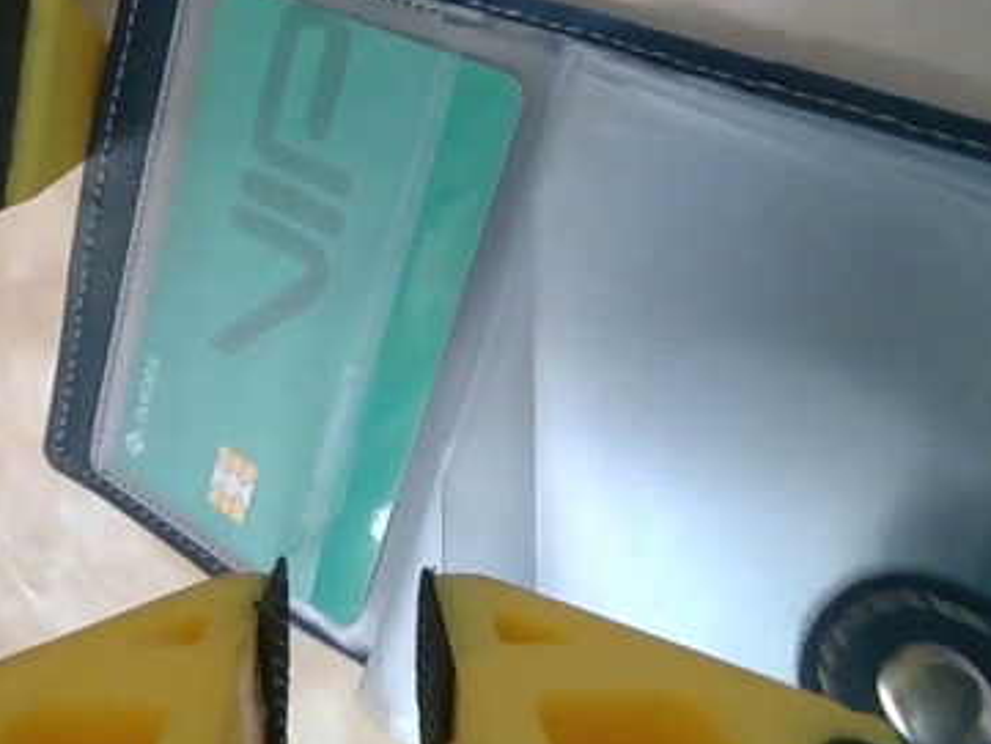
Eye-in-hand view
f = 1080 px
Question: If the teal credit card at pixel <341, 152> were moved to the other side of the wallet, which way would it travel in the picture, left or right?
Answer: right

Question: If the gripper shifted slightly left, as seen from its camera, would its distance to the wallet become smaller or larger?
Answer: larger

